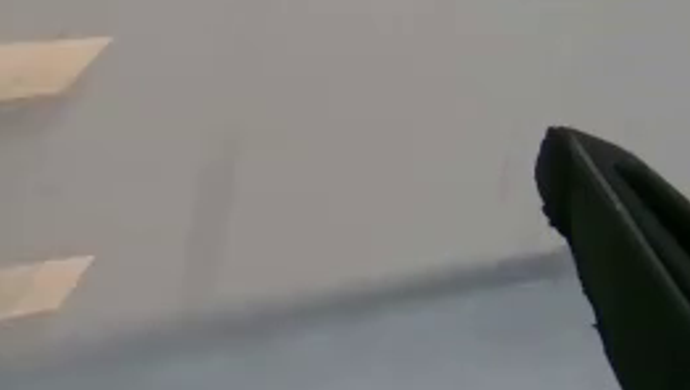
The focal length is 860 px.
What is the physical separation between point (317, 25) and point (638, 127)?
1.397 ft

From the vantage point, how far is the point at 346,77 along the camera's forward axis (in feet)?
2.512

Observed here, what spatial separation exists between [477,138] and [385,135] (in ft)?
0.382

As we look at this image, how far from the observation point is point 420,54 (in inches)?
31.28

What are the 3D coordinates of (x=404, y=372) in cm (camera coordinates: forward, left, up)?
(104.9, -6.3, -20.6)

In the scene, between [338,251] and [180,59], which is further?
[338,251]

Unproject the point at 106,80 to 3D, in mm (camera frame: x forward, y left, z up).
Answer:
(635, 179, 86)

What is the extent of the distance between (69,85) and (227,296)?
12.91 inches

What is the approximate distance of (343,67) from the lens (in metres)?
0.758

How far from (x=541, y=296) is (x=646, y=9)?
44.6 centimetres

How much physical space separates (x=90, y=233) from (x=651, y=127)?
0.605 meters

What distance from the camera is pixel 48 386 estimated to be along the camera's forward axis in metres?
0.878

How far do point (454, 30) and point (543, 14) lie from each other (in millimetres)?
93

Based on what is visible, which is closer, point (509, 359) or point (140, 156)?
point (140, 156)

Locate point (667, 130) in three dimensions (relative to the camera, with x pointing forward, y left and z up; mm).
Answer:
(1008, -332, 69)

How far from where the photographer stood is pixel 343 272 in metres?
0.949

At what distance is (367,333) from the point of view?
107.6 cm

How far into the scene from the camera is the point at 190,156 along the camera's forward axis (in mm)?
730

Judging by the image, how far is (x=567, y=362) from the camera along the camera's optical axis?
114.3 cm

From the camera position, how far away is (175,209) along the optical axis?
759mm
